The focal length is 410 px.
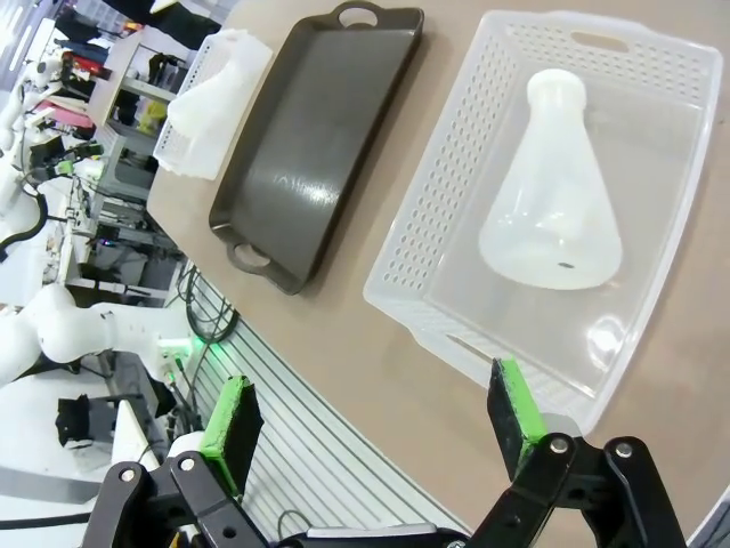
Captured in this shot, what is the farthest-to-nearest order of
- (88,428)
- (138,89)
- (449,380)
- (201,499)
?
(88,428)
(138,89)
(449,380)
(201,499)

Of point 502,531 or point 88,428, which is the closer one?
point 502,531

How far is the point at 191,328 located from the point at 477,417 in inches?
30.22

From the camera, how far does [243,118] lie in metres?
0.686

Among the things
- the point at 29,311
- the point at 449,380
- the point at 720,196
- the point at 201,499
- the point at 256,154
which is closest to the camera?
the point at 201,499

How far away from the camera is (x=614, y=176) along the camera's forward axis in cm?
29.5

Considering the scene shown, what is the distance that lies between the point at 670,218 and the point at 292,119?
513mm

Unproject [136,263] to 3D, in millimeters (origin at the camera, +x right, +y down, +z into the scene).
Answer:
(-1901, -173, 3052)

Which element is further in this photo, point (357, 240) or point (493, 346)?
point (357, 240)

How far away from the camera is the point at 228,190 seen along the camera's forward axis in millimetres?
643

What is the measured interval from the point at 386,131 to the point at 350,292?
0.634 feet

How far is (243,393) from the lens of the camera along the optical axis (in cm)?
11.5

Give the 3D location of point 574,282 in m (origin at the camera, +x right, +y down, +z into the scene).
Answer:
(0.147, -0.001, 0.268)

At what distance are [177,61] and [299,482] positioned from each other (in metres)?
4.017

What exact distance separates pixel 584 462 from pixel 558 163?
0.751 ft

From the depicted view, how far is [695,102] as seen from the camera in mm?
237

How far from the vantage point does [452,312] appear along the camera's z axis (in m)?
0.380

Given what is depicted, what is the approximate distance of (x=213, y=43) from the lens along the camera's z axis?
2.427 ft

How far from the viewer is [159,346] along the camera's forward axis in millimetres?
888

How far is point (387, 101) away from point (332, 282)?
0.222m

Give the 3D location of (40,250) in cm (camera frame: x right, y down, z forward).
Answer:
(-220.2, -22.7, 217.0)

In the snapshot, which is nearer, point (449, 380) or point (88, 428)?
point (449, 380)

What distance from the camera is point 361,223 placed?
0.471 metres
